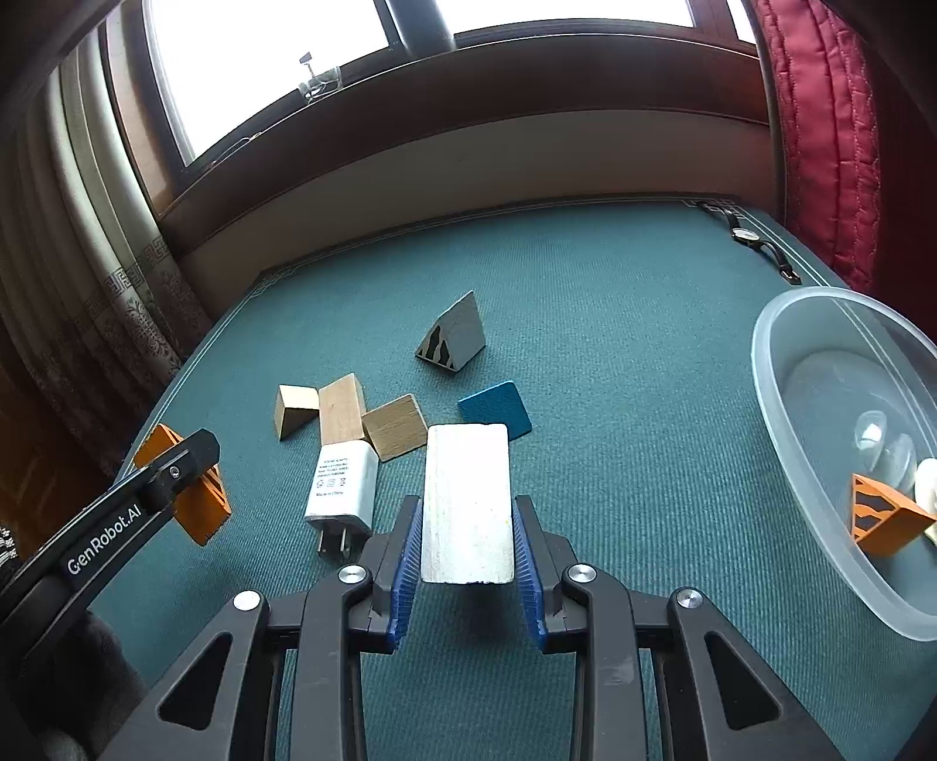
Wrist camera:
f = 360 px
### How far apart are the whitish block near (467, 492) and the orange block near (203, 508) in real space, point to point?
about 12.7 cm

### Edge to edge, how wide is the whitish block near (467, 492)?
about 2.9 cm

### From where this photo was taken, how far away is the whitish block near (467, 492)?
about 11.8 cm

